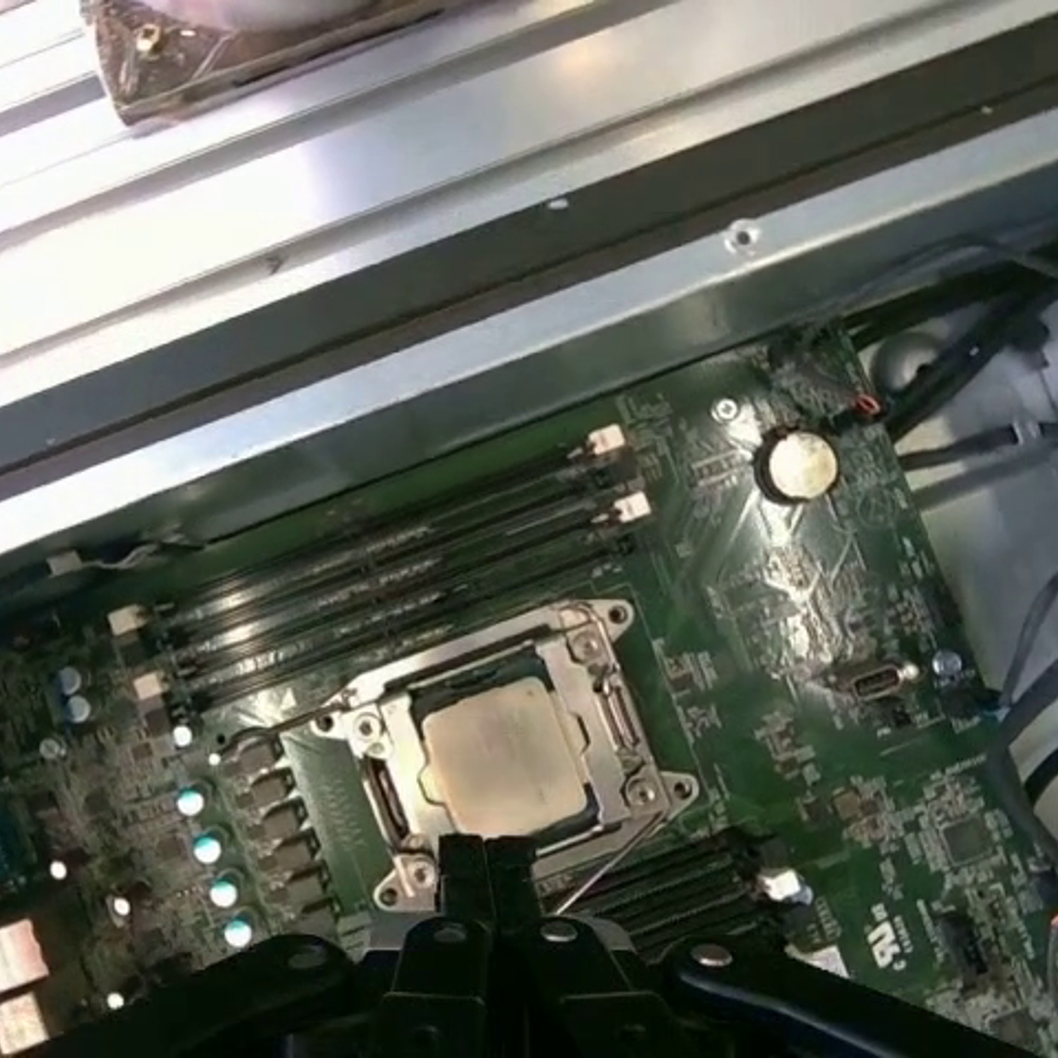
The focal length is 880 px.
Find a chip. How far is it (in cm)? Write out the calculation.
Location: (499, 761)
Endpoints: (435, 786), (581, 737)
Size in pixels = √((581 − 435)² + (786 − 737)²) = 154 px
Real size ≈ 4.5 cm
Depth = focal length × real size / size in pixels = 880 × 4.5 / 154 = 25.7 cm
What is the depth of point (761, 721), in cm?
26.1
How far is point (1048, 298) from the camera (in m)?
0.262
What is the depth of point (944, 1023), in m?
0.093
